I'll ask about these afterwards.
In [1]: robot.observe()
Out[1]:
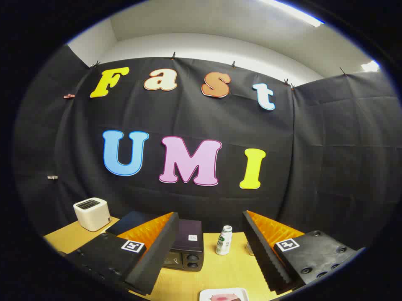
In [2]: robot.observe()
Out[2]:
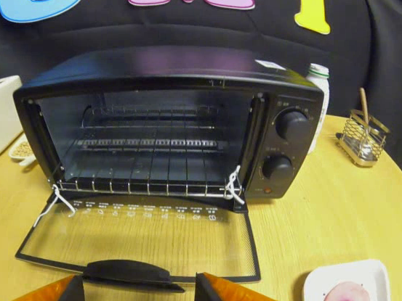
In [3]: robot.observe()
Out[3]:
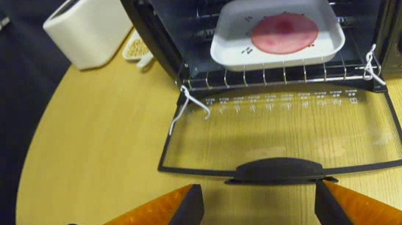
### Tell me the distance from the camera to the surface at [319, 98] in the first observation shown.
72.2cm

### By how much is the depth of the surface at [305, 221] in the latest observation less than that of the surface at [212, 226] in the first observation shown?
59.2cm

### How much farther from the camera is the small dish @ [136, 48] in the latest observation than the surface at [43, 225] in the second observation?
20.8cm

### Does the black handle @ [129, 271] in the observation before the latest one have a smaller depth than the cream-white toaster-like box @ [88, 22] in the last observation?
Yes

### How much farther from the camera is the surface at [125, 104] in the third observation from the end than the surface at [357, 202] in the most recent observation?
68.0cm

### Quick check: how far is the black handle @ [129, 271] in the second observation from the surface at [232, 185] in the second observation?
15.9cm

